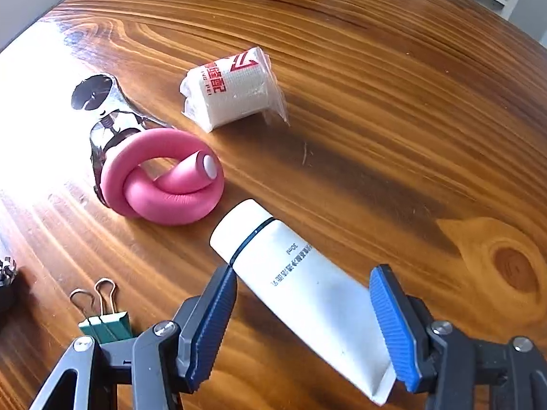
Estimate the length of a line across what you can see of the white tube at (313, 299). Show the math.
Real size ≈ 3.4 cm
Opposite edges: (289, 328), (340, 268)
Apparent size = √((340 − 289)² + (328 − 268)²) = 79 px
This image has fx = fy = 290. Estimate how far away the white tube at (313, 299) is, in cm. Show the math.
Distance = focal length × real size / apparent size = 290 × 3.4 / 79 = 12.5 cm
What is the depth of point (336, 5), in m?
0.260
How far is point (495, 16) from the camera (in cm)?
33.6
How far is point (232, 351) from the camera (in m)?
0.115
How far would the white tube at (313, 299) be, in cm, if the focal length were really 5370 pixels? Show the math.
Distance = focal length × real size / apparent size = 5370 × 3.4 / 79 = 231.1 cm
